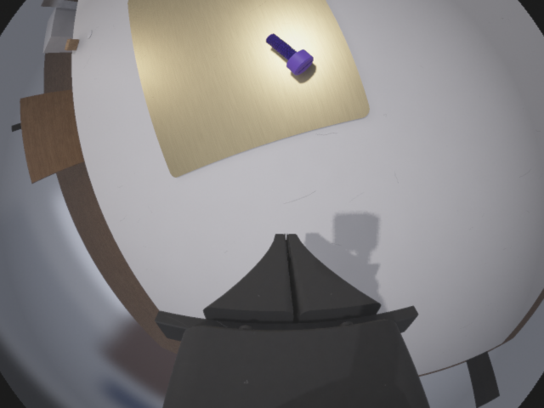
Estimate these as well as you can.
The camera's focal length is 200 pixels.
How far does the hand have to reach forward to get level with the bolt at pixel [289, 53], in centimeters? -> 7.0 cm
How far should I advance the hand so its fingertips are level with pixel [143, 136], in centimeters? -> 13.5 cm
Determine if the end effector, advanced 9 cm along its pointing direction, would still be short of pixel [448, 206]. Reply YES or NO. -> NO
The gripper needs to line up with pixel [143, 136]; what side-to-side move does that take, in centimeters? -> left 18.0 cm
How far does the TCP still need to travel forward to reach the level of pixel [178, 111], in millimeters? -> 116 mm
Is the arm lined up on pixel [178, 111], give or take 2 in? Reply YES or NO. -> NO
